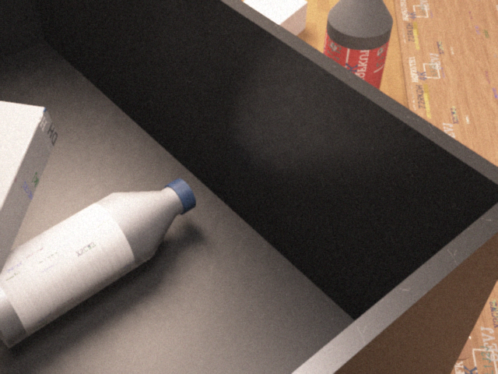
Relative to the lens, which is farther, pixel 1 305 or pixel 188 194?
pixel 188 194

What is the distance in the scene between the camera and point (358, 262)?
0.500 m

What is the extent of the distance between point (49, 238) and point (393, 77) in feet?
1.443

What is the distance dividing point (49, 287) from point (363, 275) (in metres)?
0.237

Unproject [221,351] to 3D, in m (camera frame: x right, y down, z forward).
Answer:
(-0.022, 0.130, 0.526)

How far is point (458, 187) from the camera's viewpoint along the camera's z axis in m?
0.379

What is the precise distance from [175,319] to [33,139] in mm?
182

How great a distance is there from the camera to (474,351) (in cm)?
134.9

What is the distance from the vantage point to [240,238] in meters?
0.603

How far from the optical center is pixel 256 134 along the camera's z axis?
0.524 meters

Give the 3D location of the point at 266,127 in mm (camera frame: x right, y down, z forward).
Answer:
(13, -45, 507)

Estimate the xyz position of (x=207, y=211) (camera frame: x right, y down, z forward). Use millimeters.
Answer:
(-39, 23, 624)

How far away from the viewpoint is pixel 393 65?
78.6 cm

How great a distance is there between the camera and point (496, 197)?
0.360 metres

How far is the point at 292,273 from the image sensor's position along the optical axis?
57.8 cm

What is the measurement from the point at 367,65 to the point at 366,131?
26.8cm

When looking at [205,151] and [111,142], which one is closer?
[205,151]

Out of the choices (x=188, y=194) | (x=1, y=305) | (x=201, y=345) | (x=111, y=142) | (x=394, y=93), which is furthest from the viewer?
(x=394, y=93)

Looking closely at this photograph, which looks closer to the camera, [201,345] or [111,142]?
[201,345]

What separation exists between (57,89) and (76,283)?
0.990 feet

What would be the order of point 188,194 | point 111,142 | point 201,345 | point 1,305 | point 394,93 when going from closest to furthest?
point 1,305
point 201,345
point 188,194
point 111,142
point 394,93

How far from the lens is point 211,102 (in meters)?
0.556

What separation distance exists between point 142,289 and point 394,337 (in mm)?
295
